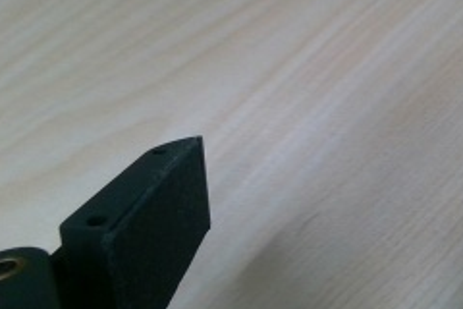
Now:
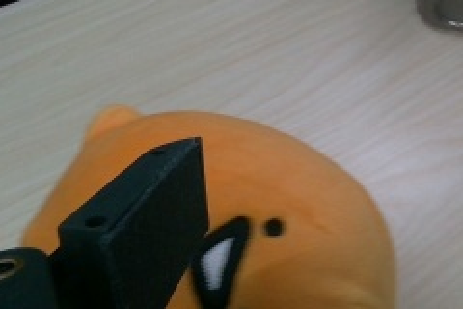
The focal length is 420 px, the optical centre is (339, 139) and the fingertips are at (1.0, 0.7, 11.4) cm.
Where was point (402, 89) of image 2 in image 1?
[33, 27]
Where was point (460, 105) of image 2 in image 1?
[132, 37]
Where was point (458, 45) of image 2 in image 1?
out of view
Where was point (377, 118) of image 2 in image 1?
out of view
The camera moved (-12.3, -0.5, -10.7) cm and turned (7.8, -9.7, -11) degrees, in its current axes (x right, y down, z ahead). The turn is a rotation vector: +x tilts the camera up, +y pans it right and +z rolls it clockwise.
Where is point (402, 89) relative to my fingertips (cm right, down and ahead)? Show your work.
Match in image 1: (33, 27)
Lens distortion: small
Without the rotation = (33, 27) rotated by (-7.8, 9.7, 11) degrees = (156, 51)
Shift in x = 156 − 402 = -246 px
Pixels from centre = 156 − 339 = -183 px
Depth = (focal length × move right − pixels from centre × move ahead) ÷ shift = (420 × (-12.3) − (-183) × (-10.7)) ÷ (-246) = (-5166 − 1958.1) ÷ (-246) = -7124.1 ÷ (-246) = 29.0 cm
Right of the camera = (x − centre x) × depth ÷ focal length = (402 − 339) × 29.0 ÷ 420 = 4.3 cm
Down from the camera = (y − centre y) × depth ÷ focal length = (89 − 139) × 29.0 ÷ 420 = -3.5 cm
Offset = (right, down, depth) − fingertips = (4.3, -3.5, 29.0) − (1.0, 0.7, 11.4) = (3.3, -4.2, 17.6) cm
Between the fingers? no
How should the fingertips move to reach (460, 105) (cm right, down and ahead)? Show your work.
Match in image 1: (132, 37)
Lens distortion: small
Without the rotation = (132, 37) rotated by (-7.8, 9.7, 11) degrees = (234, 72)
Shift in x = 234 − 460 = -226 px
Pixels from centre = 234 − 339 = -105 px
Depth = (focal length × move right − pixels from centre × move ahead) ÷ shift = (420 × (-12.3) − (-105) × (-10.7)) ÷ (-226) = (-5166 − 1123.5) ÷ (-226) = -6289.5 ÷ (-226) = 27.8 cm
Right of the camera = (x − centre x) × depth ÷ focal length = (460 − 339) × 27.8 ÷ 420 = 8.0 cm
Down from the camera = (y − centre y) × depth ÷ focal length = (105 − 139) × 27.8 ÷ 420 = -2.3 cm
Offset = (right, down, depth) − fingertips = (8.0, -2.3, 27.8) − (1.0, 0.7, 11.4) = (7.0, -3.0, 16.4) cm
Between the fingers? no
